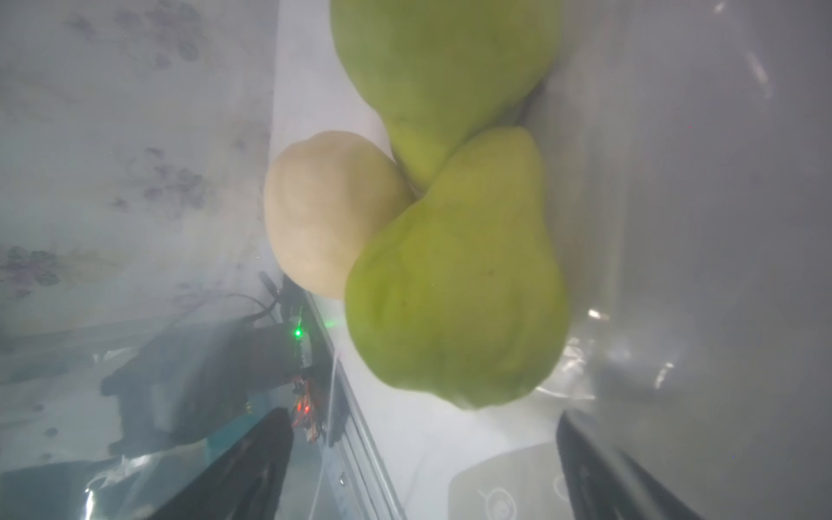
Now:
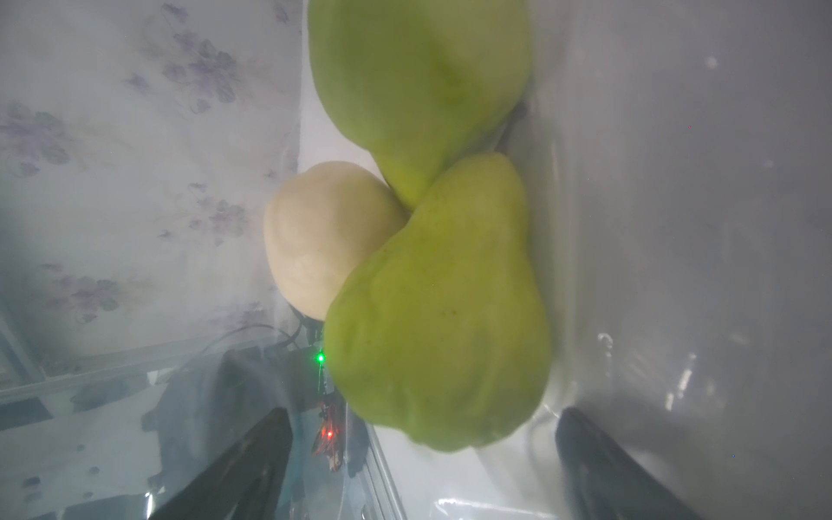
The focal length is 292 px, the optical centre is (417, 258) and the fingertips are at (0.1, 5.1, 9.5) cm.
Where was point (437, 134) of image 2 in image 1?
[468, 105]
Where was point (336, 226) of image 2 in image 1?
[345, 197]
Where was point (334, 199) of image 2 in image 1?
[344, 169]
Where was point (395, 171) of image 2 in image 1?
[413, 142]
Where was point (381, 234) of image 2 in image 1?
[389, 207]
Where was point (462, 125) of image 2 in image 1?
[494, 97]
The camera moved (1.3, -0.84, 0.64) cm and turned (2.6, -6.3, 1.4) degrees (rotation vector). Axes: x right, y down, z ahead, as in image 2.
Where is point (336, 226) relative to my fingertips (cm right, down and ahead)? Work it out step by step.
In image 1: (345, 197)
Lens distortion: small
Corrected for the turn = (345, 197) rotated by (-2.6, 6.3, -1.4) degrees = (377, 213)
Disparity in x = 377 - 336 = 41 px
Pixels from centre = 377 - 417 = -40 px
Depth = (focal length * move right - pixels from centre * move ahead) / disparity = (292 * 1.3 - (-40) * 0.64) / 41 = (379.6 - (-25.6)) / 41 = 405.2 / 41 = 9.9 cm
Right of the camera = (x - centre x) * depth / focal length = (336 - 417) * 9.9 / 292 = -2.7 cm
Down from the camera = (y - centre y) * depth / focal length = (226 - 258) * 9.9 / 292 = -1.1 cm
From the fingertips = (right, down, depth) - fingertips = (-2.7, -1.1, 9.9) - (0.1, 5.1, 9.5) = (-2.8, -6.2, 0.4) cm
Between the fingers? no
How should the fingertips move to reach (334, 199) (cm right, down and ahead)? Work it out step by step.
In image 1: (344, 169)
Lens distortion: small
Corrected for the turn = (344, 169) rotated by (-2.6, 6.3, -1.4) degrees = (376, 186)
Disparity in x = 376 - 334 = 42 px
Pixels from centre = 376 - 417 = -41 px
Depth = (focal length * move right - pixels from centre * move ahead) / disparity = (292 * 1.3 - (-41) * 0.64) / 42 = (379.6 - (-26.24)) / 42 = 405.84 / 42 = 9.7 cm
Right of the camera ~ -2.7 cm
Down from the camera ~ -1.8 cm
From the fingertips = (right, down, depth) - fingertips = (-2.7, -1.8, 9.7) - (0.1, 5.1, 9.5) = (-2.8, -6.9, 0.2) cm
Between the fingers? no
